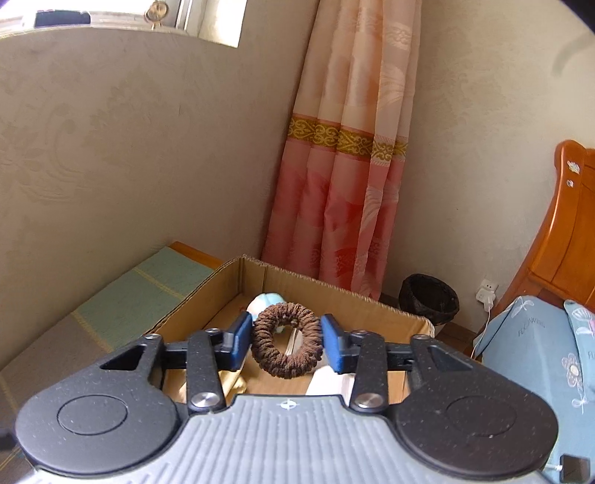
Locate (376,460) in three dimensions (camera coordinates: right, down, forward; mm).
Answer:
(14, 32, 33)

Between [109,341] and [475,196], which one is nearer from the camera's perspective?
[109,341]

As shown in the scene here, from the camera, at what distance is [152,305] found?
0.33m

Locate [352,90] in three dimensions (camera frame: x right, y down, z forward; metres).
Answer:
(0.153, -0.399, 0.572)

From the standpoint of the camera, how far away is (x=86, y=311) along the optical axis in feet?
0.97

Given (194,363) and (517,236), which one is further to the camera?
(517,236)

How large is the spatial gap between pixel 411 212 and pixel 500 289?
54.7 centimetres

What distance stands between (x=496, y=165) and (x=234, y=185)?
918 mm

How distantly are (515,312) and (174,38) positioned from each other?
3.814 ft

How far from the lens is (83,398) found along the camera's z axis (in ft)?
0.13

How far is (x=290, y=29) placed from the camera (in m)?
0.49

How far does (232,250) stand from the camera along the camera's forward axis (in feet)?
2.26

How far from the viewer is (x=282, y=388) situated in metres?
0.26

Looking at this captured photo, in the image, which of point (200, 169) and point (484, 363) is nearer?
point (200, 169)

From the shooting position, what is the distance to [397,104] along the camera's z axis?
1.933 ft

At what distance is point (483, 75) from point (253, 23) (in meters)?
0.83

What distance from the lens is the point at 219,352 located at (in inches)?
3.75

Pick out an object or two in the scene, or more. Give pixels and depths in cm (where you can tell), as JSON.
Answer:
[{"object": "bed", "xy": [536, 346]}, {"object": "curtain", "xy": [346, 168], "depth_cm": 66.0}, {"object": "brown scrunchie", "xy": [286, 345], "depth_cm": 30.1}, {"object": "box", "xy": [335, 298], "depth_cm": 31.8}, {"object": "black bin", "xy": [428, 302]}]
